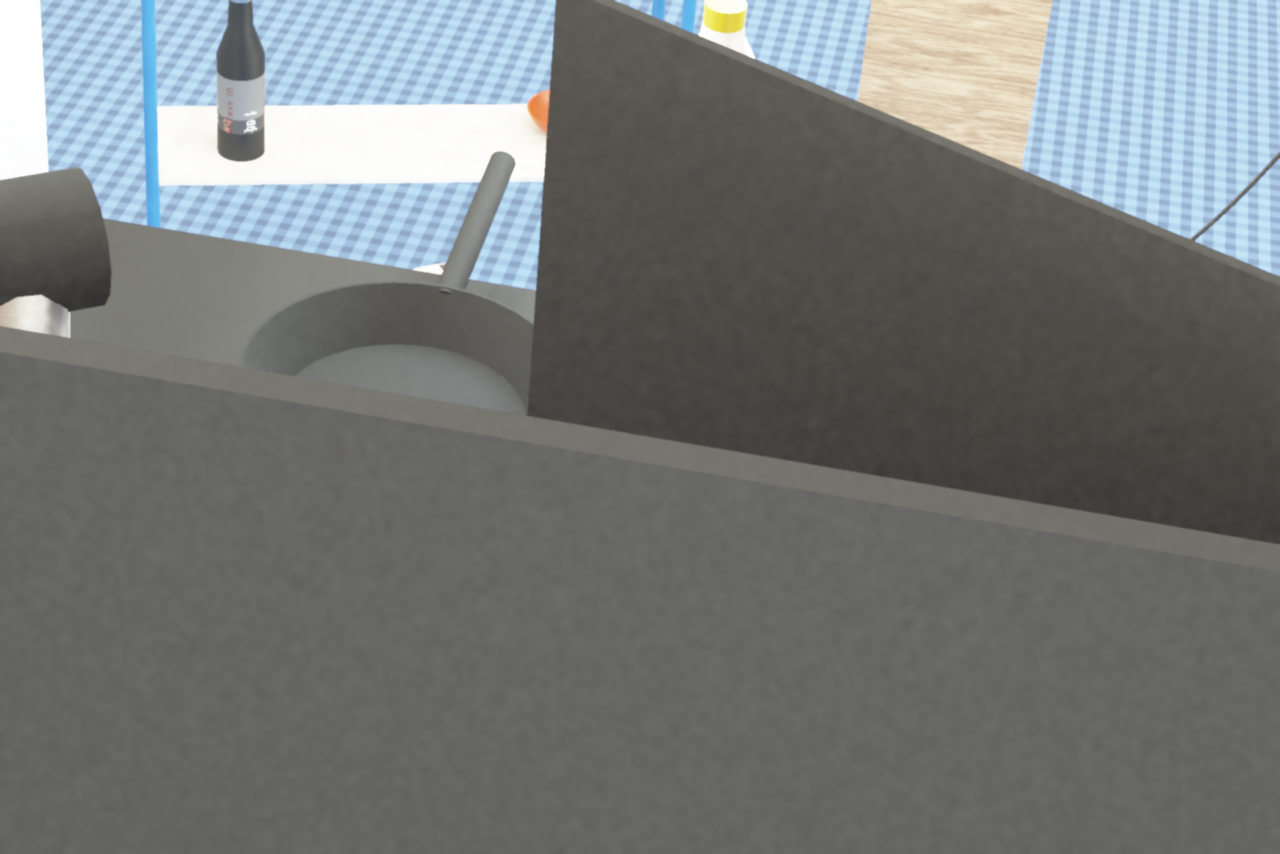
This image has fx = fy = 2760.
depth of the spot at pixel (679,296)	158 centimetres.
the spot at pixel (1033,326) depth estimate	143 centimetres.
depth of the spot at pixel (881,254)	148 centimetres.
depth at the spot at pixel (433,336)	213 centimetres.
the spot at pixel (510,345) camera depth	210 centimetres.
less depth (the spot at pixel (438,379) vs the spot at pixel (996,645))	The spot at pixel (996,645).
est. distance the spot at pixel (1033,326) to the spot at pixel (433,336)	78 centimetres.
